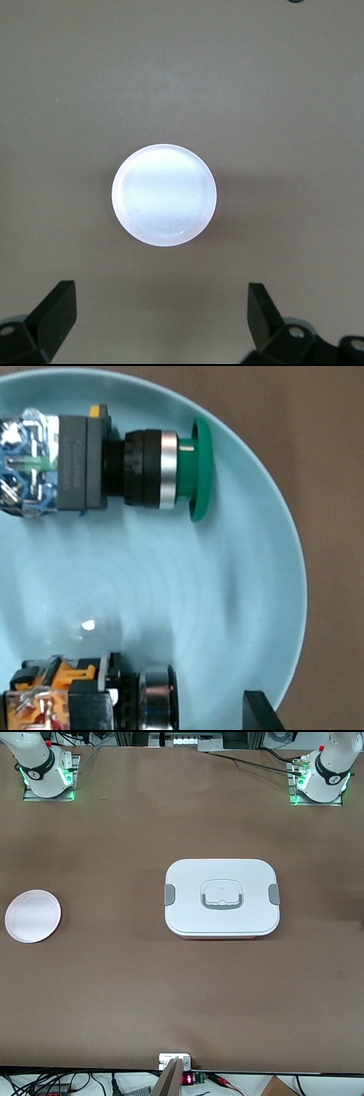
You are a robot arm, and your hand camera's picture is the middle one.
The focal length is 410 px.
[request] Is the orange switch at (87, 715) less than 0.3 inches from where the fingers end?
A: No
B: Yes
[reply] A
